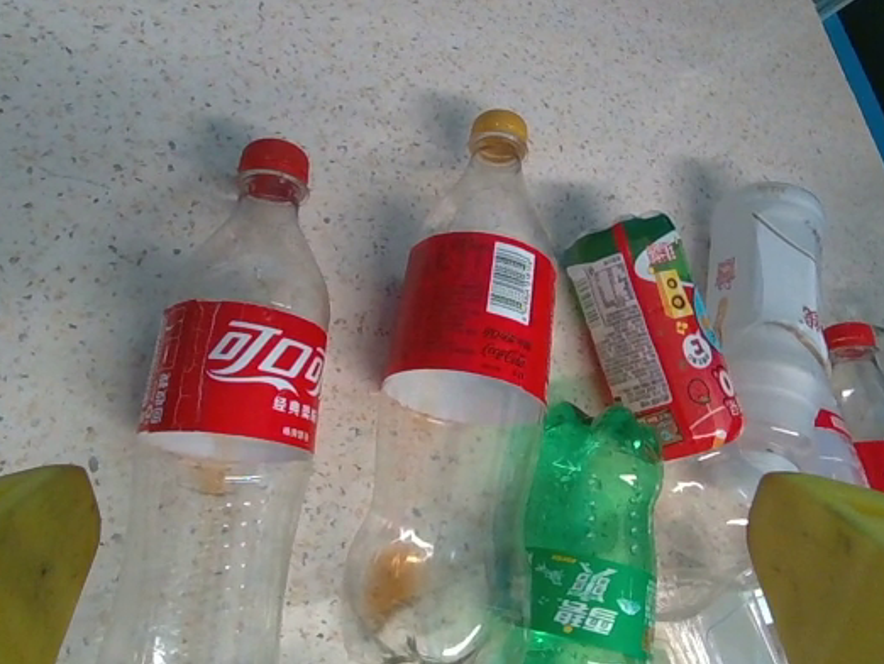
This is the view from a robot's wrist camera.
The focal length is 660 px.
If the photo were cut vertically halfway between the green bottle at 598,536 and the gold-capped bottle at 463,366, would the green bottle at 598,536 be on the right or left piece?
right
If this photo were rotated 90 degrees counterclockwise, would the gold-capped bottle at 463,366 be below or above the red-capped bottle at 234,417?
above
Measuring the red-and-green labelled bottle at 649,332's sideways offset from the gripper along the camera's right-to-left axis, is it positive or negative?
negative
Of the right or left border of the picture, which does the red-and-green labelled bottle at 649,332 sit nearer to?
right
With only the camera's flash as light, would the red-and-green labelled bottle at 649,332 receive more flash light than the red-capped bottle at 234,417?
no
